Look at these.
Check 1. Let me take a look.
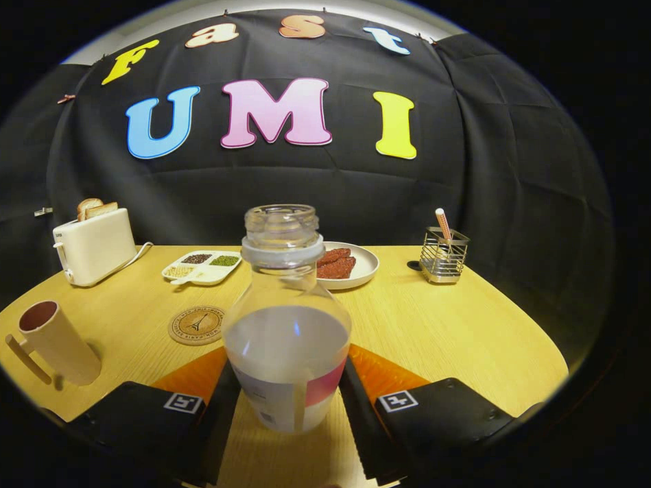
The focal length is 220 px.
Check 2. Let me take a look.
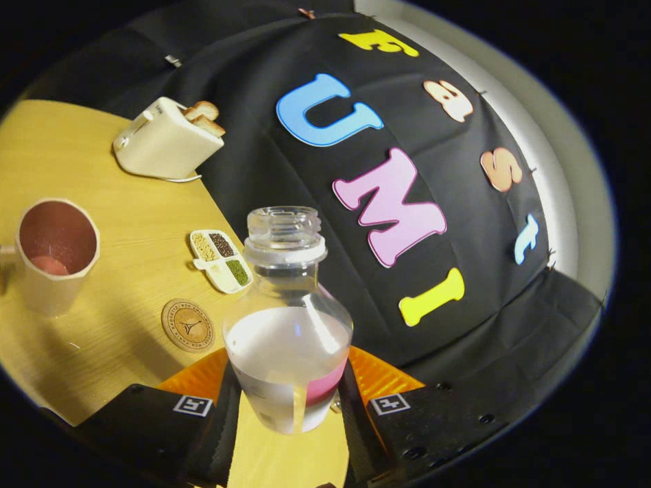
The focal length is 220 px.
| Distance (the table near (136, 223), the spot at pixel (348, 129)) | 65.5 centimeters |
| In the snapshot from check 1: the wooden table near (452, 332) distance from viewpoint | 24.4 centimeters |
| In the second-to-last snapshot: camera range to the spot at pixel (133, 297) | 28.8 centimeters |
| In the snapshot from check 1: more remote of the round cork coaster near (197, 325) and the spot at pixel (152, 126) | the spot at pixel (152, 126) |
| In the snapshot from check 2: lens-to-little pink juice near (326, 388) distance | 9.2 centimeters |
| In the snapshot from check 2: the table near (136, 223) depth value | 27.9 centimeters |
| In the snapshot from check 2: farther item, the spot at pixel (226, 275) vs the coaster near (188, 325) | the spot at pixel (226, 275) |
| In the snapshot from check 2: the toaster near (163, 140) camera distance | 28.1 centimeters |
